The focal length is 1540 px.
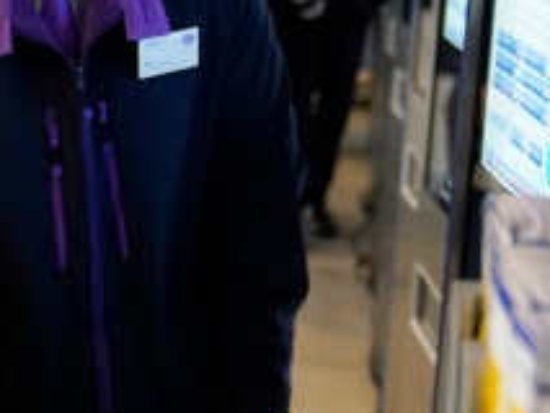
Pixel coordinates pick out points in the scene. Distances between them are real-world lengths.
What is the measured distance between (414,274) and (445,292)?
0.36 m

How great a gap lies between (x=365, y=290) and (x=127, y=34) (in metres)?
3.17

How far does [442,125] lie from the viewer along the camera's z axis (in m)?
2.22

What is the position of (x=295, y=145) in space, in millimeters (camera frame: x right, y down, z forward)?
(26, -80, 2047)

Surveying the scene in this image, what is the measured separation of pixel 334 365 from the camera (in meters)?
4.28

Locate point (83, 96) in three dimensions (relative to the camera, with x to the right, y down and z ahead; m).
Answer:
(-0.22, -0.12, 1.75)

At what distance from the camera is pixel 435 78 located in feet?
7.44

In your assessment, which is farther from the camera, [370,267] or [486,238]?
[370,267]

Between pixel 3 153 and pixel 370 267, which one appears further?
pixel 370 267

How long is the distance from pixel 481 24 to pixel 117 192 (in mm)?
453

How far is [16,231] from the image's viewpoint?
176 centimetres

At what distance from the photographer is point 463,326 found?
88cm

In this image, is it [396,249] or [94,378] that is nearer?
[94,378]

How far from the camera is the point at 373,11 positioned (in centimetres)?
542

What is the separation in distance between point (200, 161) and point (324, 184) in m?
3.36

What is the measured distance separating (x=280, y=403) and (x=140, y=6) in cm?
57

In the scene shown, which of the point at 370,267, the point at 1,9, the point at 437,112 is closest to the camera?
the point at 1,9

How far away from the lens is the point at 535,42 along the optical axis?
157 centimetres

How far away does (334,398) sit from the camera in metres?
4.08

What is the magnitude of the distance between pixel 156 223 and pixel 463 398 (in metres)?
1.01

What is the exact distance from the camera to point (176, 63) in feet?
5.93

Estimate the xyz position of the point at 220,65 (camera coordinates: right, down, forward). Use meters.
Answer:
(-0.07, -0.17, 1.89)

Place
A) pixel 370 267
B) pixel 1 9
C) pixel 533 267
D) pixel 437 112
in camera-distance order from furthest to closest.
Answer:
pixel 370 267 → pixel 437 112 → pixel 1 9 → pixel 533 267
